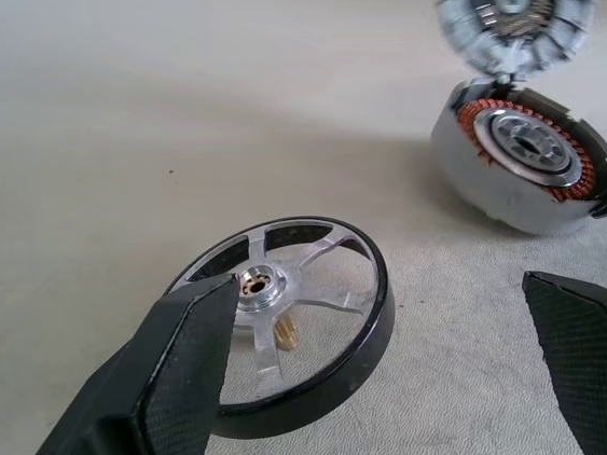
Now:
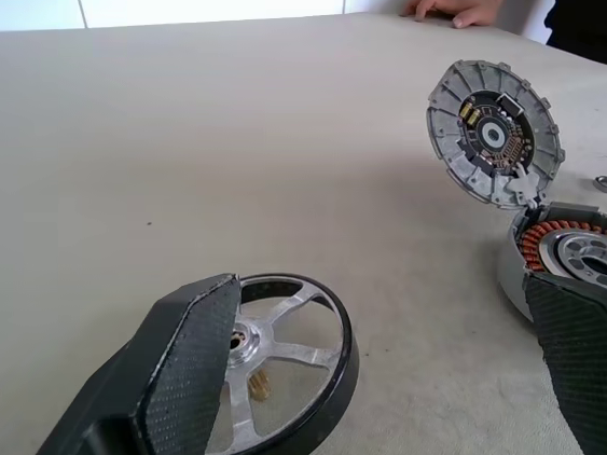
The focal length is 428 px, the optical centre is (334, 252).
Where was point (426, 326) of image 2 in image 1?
[466, 277]
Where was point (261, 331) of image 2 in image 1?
[287, 274]
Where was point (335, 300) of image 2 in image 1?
[368, 241]
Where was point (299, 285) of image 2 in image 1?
[328, 228]
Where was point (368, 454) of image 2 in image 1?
[403, 408]
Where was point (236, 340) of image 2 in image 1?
[261, 283]
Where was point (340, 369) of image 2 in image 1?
[375, 314]
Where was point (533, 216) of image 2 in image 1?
moved
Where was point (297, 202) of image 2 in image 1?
[324, 148]
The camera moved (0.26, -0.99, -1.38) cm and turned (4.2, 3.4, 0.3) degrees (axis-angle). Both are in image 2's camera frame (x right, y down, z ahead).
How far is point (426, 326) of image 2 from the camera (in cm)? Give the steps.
Same point in image 1: (466, 277)
Lens distortion: small
Without the rotation = (466, 277) rotated by (-4.2, -3.4, -0.3) degrees = (440, 307)
Shift in y = 307 - 326 = -19 px
Pixels from centre = 307 - 252 = 55 px
Depth = (focal length * move down - pixels from centre * move ahead) / shift = (428 * (-0.99) - 55 * (-1.38)) / (-19) = (-423.72 - (-75.9)) / (-19) = -347.82 / (-19) = 18.3 cm
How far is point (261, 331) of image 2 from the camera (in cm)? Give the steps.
Same point in image 1: (287, 274)
Lens distortion: small
Without the rotation = (287, 274) rotated by (-4.2, -3.4, -0.3) degrees = (261, 306)
Shift in y = 306 - 331 = -25 px
Pixels from centre = 306 - 252 = 54 px
Depth = (focal length * move down - pixels from centre * move ahead) / shift = (428 * (-0.99) - 54 * (-1.38)) / (-25) = (-423.72 - (-74.52)) / (-25) = -349.2 / (-25) = 14.0 cm
